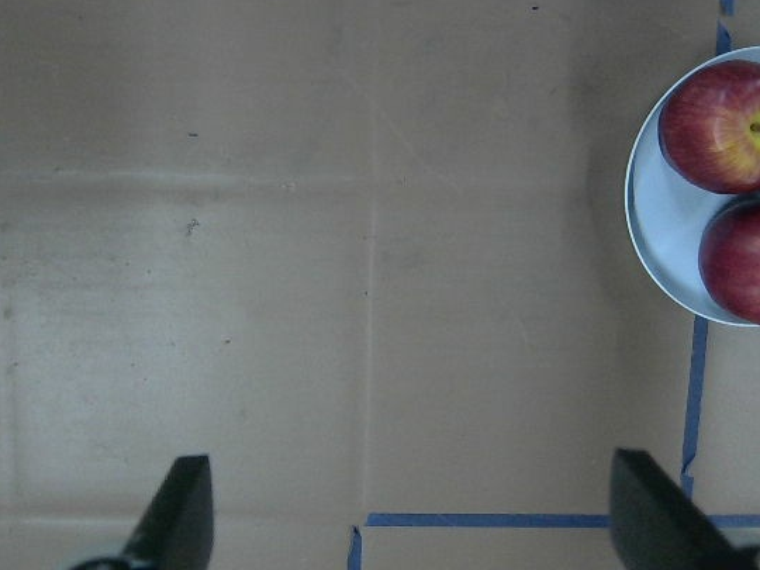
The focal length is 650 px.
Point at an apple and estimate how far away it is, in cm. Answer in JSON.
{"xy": [732, 125], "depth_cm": 36.9}
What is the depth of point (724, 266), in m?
0.403
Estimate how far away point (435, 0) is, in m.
0.423
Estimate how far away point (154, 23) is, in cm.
42.0
